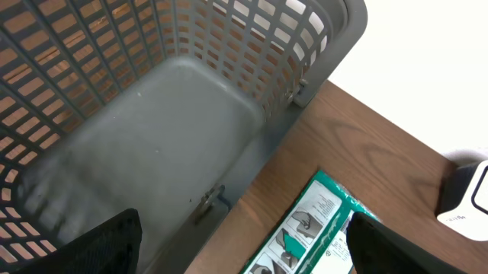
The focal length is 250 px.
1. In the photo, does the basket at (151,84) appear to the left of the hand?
Yes.
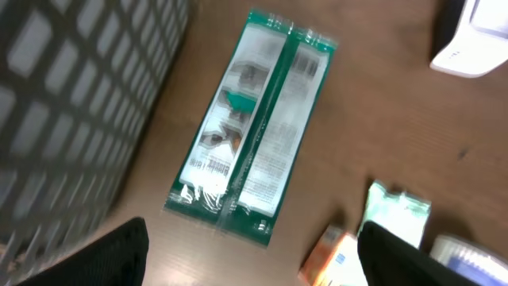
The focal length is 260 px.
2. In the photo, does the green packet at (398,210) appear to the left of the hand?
No.
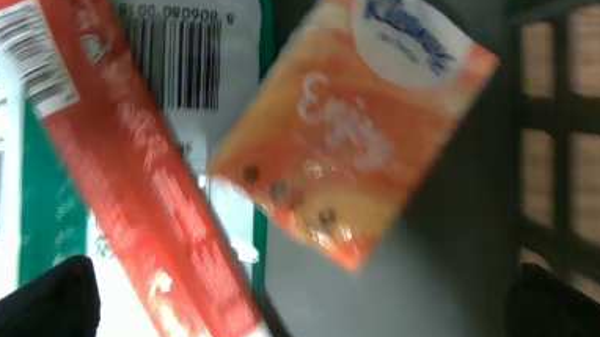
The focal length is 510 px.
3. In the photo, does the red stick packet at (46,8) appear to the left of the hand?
Yes.
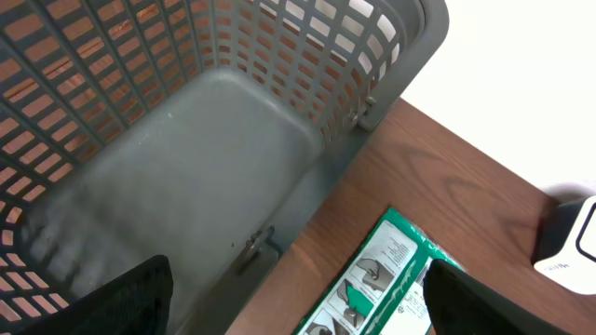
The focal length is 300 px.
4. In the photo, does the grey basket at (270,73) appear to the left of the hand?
Yes.
